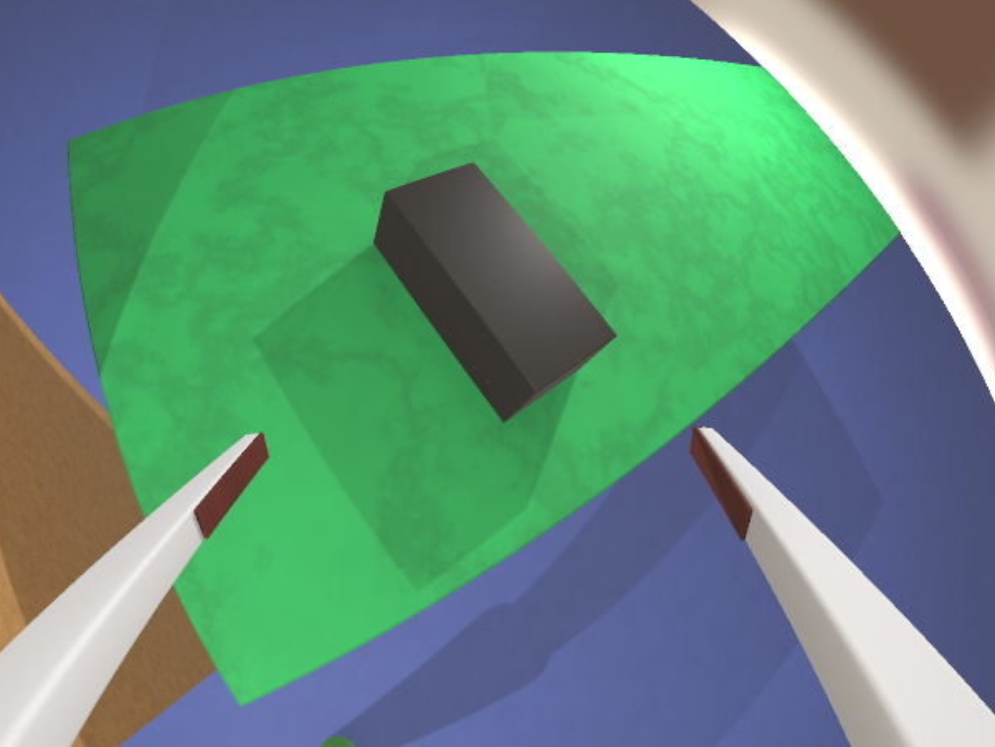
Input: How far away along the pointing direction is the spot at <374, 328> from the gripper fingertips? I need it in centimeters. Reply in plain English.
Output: The axial distance from the jaws to the spot at <374, 328> is 29.4 cm.
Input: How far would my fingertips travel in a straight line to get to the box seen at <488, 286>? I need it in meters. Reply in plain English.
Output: Straight-line range from the fingertips to the box seen at <488, 286>: 0.275 m.
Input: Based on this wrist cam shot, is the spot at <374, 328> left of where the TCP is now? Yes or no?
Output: yes
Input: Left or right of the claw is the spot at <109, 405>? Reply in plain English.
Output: From the hand's current position, the spot at <109, 405> is to the left.
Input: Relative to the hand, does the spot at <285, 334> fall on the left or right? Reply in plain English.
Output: Relative to the gripper, the spot at <285, 334> is on the left.
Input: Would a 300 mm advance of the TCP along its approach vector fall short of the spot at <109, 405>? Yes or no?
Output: no
